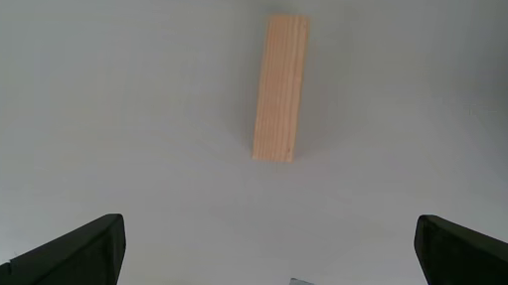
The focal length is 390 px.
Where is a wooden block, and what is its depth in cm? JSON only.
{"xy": [287, 32], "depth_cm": 32.3}
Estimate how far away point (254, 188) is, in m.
0.393
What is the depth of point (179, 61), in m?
0.400
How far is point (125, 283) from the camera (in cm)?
41.2
